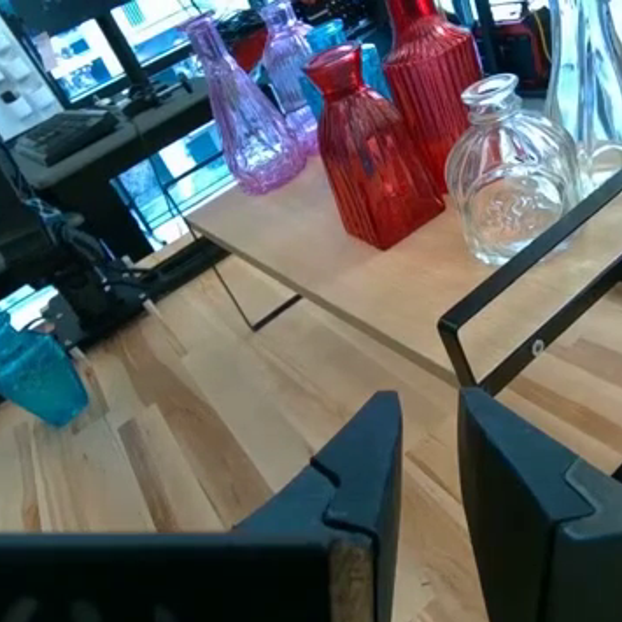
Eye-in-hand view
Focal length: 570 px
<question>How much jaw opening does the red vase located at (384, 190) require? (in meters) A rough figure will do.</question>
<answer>0.05 m</answer>
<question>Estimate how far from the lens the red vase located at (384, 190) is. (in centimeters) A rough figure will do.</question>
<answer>34 cm</answer>
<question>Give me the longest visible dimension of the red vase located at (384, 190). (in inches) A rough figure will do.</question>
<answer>4 in</answer>
